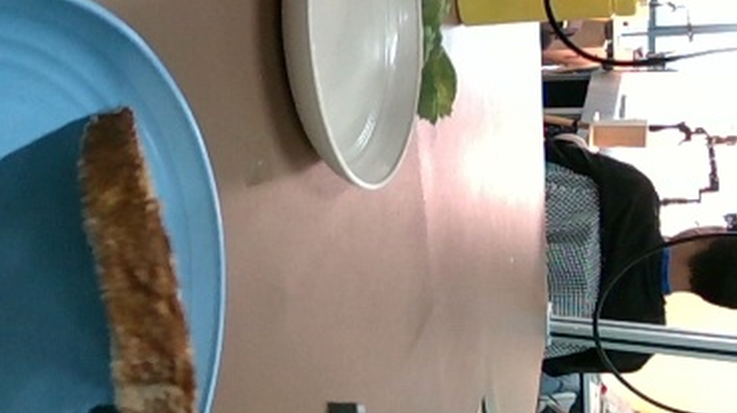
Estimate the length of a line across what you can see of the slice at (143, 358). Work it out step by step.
Physical size ≈ 1.7 cm
Opposite edges: (110, 363), (191, 351)
Size in pixels = √((191 - 110)² + (363 - 351)²) = 82 px
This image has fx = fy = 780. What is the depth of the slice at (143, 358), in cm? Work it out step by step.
Depth = focal length × physical size / size in pixels = 780 × 1.7 / 82 = 16.2 cm
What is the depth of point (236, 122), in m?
0.378
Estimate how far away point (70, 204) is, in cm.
26.2
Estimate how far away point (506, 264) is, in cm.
111.5
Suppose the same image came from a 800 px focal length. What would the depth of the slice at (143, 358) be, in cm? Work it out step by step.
Depth = focal length × physical size / size in pixels = 800 × 1.7 / 82 = 16.6 cm
